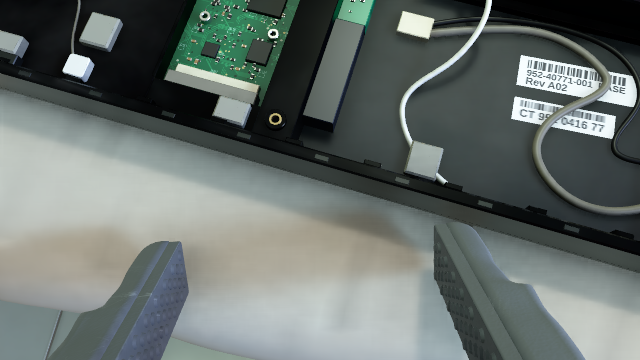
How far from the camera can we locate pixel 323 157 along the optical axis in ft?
0.549

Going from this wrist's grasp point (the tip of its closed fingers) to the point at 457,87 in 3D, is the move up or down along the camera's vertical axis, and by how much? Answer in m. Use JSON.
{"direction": "up", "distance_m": 0.053}

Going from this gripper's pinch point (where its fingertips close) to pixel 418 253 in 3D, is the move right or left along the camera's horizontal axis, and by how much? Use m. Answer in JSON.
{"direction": "right", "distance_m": 0.033}

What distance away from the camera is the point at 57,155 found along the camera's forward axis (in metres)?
0.191

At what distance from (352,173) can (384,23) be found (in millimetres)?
61

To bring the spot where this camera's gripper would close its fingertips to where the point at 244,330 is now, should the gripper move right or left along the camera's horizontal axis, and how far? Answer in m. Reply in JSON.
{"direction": "left", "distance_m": 0.020}

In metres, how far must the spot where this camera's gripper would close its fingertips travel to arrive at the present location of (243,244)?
0.025

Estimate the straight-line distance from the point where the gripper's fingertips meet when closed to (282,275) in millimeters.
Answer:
15

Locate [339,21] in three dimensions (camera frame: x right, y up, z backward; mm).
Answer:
(6, 52, -189)

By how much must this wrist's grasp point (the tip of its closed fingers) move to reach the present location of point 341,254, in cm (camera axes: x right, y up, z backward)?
(1.0, 0.0, -1.2)

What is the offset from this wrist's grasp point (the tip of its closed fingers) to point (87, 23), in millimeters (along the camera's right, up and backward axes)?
(-71, 73, -18)

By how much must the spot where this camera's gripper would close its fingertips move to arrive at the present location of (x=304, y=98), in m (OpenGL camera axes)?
(-0.002, 0.048, -0.009)

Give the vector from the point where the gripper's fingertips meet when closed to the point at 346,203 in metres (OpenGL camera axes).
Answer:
(0.011, 0.015, -0.016)

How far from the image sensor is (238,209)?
0.184 metres

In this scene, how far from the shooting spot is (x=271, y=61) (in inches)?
7.43

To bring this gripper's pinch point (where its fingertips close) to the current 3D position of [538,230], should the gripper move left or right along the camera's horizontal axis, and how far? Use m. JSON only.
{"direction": "right", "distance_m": 0.065}

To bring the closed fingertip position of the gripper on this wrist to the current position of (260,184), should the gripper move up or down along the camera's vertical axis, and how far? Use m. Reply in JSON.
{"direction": "up", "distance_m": 0.021}

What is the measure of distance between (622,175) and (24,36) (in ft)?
0.639

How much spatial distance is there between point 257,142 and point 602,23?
0.121 m

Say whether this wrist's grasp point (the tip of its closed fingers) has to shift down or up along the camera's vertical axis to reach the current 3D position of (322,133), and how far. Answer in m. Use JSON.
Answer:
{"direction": "up", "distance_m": 0.038}
